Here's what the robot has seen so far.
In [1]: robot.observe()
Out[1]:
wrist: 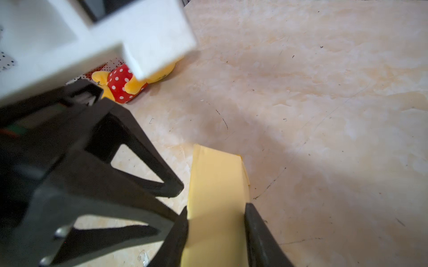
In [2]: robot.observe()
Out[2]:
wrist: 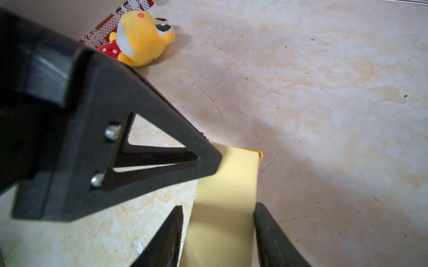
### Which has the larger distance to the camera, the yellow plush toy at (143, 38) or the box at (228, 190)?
yellow plush toy

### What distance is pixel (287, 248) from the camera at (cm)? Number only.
6

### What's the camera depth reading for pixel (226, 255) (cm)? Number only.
8

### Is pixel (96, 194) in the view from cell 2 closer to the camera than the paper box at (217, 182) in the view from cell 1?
Yes

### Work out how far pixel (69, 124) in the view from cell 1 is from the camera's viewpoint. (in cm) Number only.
7

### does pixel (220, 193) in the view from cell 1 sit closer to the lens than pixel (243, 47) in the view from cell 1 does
Yes

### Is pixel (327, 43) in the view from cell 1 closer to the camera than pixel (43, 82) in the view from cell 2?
No

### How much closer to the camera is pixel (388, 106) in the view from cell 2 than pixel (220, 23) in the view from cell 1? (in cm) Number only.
20

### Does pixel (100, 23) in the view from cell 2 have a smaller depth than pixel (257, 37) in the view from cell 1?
No

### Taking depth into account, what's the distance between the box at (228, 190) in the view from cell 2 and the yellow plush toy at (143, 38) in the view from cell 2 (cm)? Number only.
31

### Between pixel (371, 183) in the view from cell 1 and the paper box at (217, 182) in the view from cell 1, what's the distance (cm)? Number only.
18

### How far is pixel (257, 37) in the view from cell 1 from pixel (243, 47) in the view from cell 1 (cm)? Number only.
4

